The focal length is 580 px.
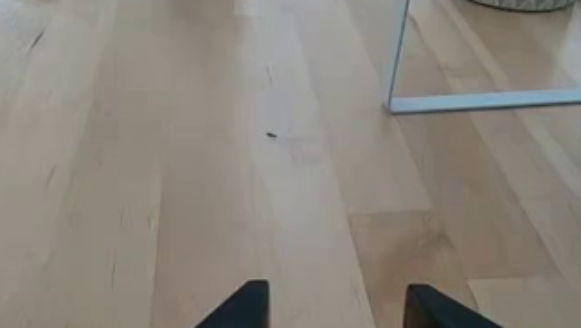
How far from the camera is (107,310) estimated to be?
0.781ft

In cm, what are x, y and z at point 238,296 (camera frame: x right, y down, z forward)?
(-0.9, 2.2, 9.8)

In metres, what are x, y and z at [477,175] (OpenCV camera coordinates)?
(0.103, 0.007, 0.324)

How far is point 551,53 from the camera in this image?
0.45 metres

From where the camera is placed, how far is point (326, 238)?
0.28m

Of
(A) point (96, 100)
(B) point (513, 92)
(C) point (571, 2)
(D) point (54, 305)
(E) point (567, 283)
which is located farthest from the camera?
(C) point (571, 2)

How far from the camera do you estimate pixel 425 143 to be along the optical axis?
34.5 cm

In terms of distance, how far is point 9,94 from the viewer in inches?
14.47

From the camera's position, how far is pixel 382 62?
1.388 feet

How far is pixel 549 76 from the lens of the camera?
1.370 ft

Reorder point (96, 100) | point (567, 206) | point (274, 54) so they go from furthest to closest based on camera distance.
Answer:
point (274, 54), point (96, 100), point (567, 206)

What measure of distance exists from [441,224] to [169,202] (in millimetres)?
136

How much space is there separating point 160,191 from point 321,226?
0.276 ft

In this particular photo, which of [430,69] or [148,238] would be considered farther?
[430,69]

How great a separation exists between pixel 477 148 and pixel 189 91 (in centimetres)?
18.1

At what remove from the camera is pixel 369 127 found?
0.36 metres

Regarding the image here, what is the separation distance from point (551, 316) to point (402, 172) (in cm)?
10.9

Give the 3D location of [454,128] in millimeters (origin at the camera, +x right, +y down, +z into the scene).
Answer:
(99, -21, 359)

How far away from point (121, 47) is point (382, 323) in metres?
0.28

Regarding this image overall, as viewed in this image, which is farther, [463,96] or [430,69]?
[430,69]

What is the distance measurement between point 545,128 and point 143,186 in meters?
0.24

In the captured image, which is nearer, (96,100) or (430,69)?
(96,100)

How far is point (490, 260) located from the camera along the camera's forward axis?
27.2cm
